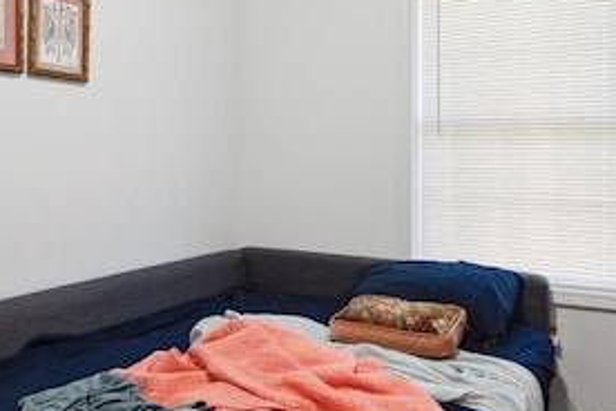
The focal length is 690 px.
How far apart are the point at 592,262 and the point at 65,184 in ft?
8.00

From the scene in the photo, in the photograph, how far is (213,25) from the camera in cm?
379

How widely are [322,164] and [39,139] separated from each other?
163 centimetres

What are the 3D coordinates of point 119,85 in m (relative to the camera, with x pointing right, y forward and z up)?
(-0.90, 3.13, 0.57)

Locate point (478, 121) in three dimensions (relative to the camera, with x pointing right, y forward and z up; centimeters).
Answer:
(85, 358, 44)

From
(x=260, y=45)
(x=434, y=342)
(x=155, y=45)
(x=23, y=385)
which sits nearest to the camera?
(x=23, y=385)

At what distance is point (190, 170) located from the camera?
12.1 ft

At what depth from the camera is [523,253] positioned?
3.56 m

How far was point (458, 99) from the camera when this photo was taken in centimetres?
361

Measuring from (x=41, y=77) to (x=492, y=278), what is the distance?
2.12 meters

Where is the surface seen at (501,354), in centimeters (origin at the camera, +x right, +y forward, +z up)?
(73, 287, -56)

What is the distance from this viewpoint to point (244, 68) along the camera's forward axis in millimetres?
4039

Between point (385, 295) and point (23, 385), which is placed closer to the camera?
point (23, 385)

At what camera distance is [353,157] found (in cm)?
376

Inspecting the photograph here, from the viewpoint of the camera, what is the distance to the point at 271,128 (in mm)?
3979

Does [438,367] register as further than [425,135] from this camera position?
No

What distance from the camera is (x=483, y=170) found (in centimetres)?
360

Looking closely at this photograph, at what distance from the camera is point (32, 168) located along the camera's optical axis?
2695 millimetres

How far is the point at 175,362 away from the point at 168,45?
68.5 inches

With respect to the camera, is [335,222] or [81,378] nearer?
[81,378]

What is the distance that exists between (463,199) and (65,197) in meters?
1.99

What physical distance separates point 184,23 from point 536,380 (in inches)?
92.0

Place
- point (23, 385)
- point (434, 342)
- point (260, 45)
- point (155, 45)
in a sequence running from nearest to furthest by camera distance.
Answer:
point (23, 385)
point (434, 342)
point (155, 45)
point (260, 45)
